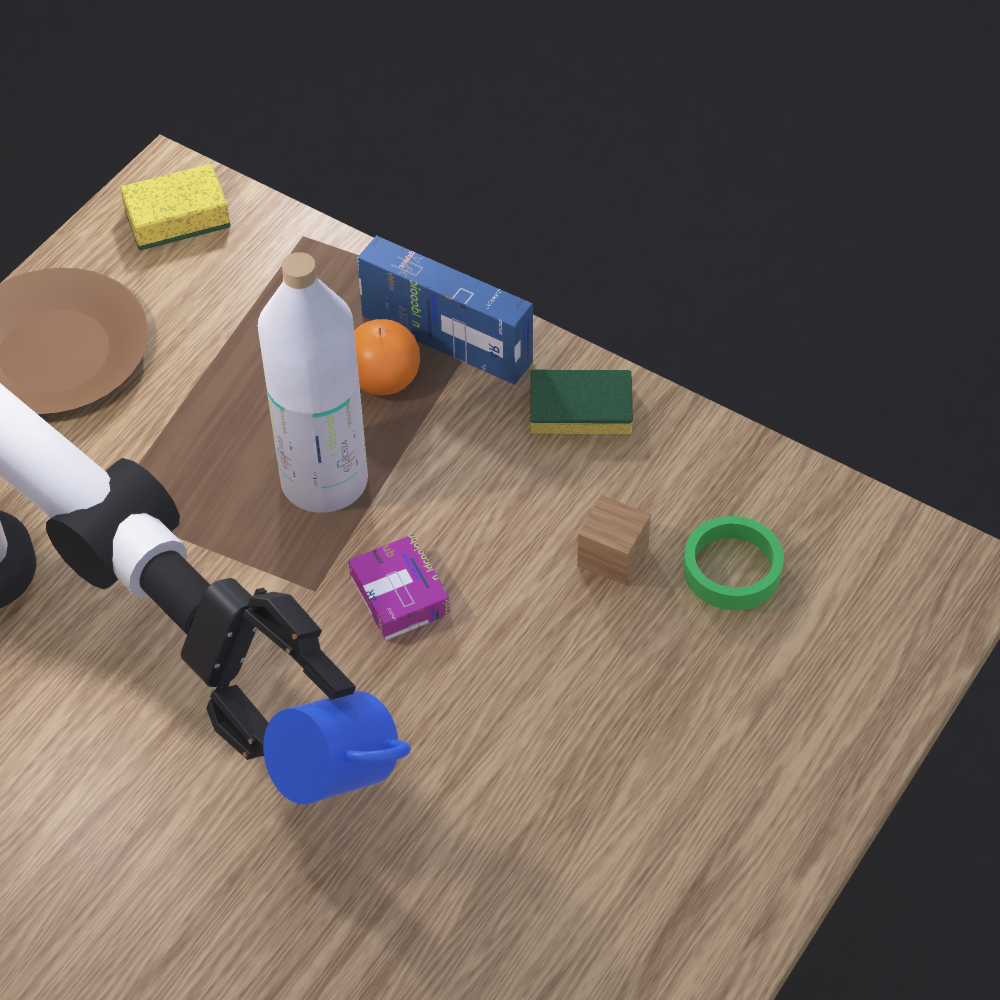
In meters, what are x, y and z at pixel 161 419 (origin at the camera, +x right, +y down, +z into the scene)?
(-0.348, -0.083, 2.264)

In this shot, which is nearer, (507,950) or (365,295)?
(507,950)

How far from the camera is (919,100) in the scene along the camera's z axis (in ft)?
11.714

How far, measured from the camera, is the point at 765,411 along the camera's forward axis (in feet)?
10.435

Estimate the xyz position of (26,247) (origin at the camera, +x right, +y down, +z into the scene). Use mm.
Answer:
(-729, -389, 3393)

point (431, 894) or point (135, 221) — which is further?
point (135, 221)

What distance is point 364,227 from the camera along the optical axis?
3411 mm

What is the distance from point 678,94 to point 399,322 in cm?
141.0

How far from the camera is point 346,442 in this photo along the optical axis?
2120 mm

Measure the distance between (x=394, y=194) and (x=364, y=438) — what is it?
1351mm

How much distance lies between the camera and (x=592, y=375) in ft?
7.422

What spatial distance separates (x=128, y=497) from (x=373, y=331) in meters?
0.386

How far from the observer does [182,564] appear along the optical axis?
75.92 inches

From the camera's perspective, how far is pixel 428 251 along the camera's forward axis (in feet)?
11.086

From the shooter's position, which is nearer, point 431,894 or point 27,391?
point 431,894

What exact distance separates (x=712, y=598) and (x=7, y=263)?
1650 mm

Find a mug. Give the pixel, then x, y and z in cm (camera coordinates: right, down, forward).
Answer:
(331, 747), at (-13.6, 19.9, 177.6)

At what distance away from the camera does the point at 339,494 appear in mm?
2173
